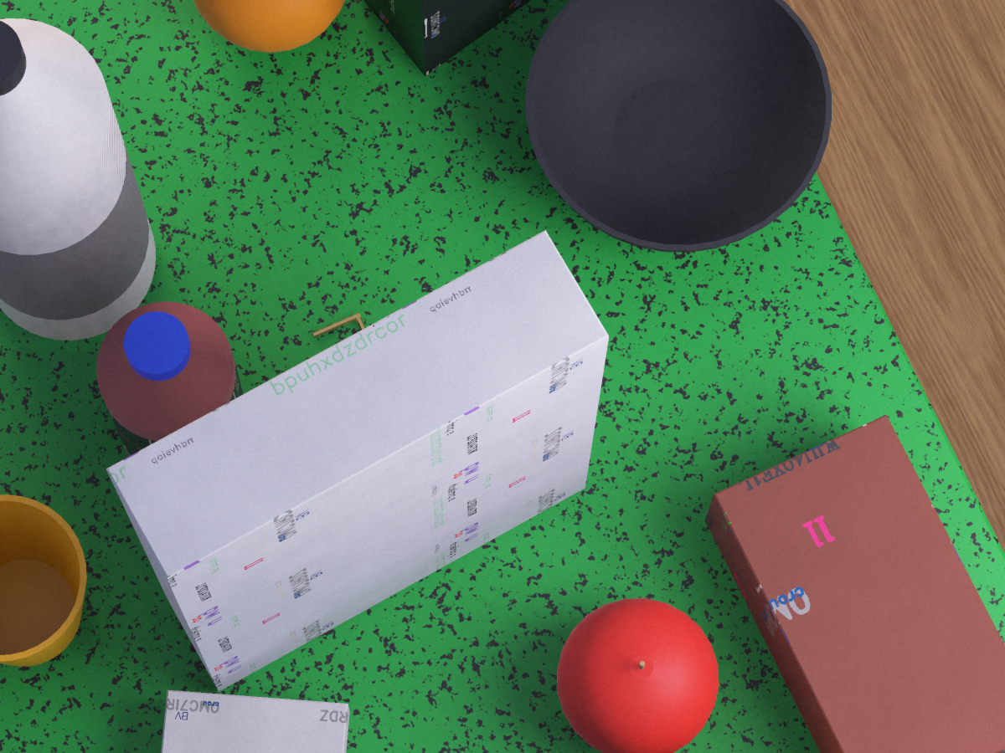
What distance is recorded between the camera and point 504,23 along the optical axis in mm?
1765

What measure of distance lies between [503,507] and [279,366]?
0.157 meters

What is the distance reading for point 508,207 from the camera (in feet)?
5.710

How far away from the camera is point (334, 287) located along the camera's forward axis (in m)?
1.729

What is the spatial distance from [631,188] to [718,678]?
0.872ft

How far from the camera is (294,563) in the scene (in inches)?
58.83

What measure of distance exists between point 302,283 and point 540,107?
0.151m

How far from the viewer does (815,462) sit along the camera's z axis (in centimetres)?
164.3

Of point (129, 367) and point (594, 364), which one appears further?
point (129, 367)

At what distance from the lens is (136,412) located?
1594 mm

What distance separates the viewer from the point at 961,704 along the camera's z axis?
1.615 m

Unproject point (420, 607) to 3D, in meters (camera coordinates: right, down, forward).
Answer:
(-0.041, 0.116, 1.689)

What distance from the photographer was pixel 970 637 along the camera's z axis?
1623 mm

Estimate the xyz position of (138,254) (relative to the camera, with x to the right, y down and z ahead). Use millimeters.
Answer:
(-180, -60, 1671)

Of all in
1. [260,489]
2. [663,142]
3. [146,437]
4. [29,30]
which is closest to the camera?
[260,489]

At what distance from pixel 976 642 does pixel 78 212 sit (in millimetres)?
474

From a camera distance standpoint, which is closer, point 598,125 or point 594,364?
point 594,364
